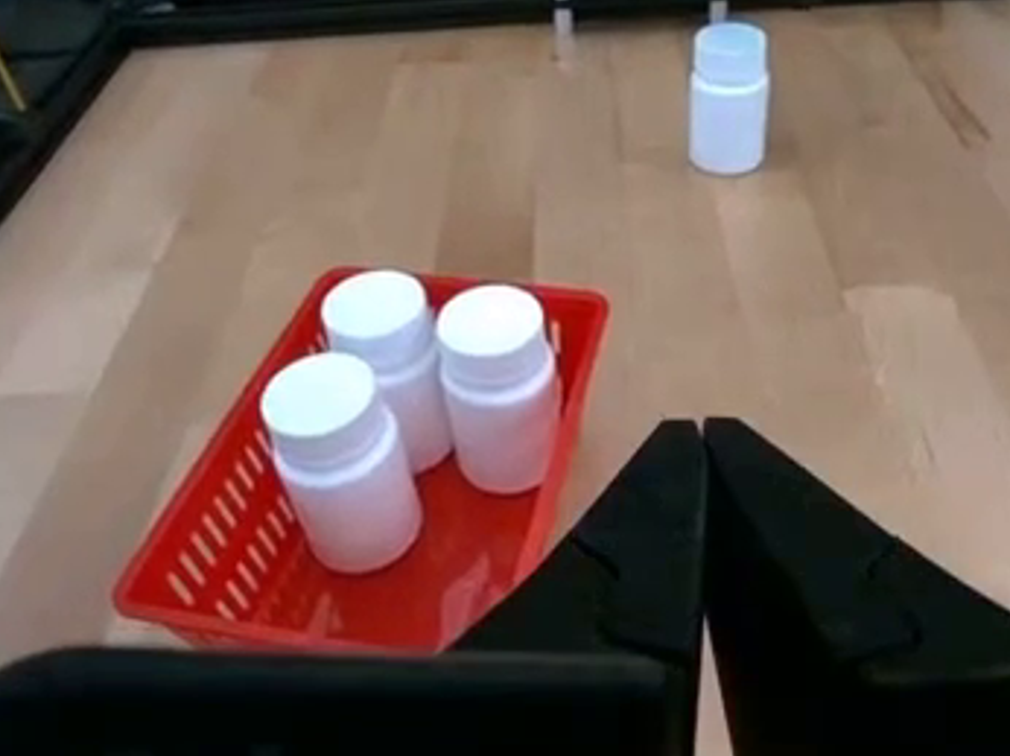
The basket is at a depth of 29.9 centimetres.
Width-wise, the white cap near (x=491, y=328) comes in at 3.6 centimetres.
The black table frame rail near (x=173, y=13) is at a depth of 68.6 centimetres.
